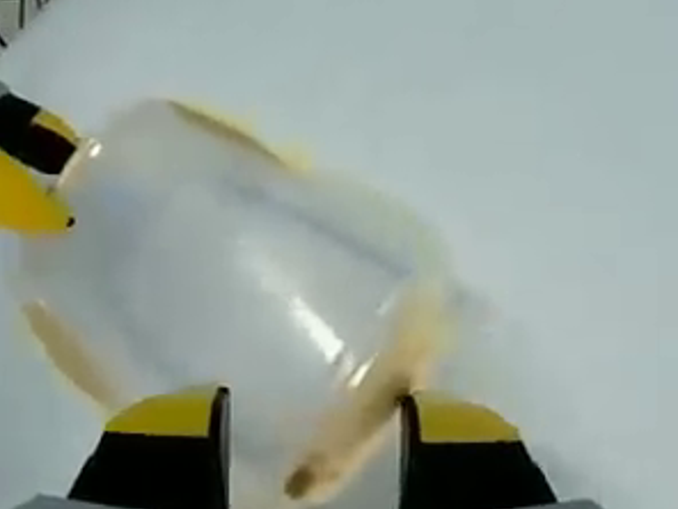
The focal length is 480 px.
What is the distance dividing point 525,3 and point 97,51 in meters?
0.38

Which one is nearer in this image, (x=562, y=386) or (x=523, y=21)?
(x=562, y=386)

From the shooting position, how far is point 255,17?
32.8 centimetres

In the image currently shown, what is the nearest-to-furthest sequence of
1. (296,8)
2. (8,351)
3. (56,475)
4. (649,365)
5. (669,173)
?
(649,365) < (669,173) < (56,475) < (8,351) < (296,8)

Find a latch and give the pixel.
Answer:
[349,436]

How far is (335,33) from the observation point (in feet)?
0.96

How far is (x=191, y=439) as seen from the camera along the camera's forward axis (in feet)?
0.28

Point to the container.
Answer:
[239,269]

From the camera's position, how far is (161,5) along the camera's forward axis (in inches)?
15.40

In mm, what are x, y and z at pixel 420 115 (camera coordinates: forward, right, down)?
(243, 43, -71)

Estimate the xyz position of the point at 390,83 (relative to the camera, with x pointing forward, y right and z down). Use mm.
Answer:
(259, 30, -95)

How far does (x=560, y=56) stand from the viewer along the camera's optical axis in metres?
0.23

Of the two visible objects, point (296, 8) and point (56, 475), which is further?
point (296, 8)

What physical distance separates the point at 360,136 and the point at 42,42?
0.48 metres

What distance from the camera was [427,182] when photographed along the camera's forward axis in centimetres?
22.7

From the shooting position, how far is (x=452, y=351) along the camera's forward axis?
0.631 feet

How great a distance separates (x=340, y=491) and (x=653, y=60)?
0.26 m

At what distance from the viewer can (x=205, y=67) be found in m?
0.32

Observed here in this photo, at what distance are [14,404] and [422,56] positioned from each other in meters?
0.34
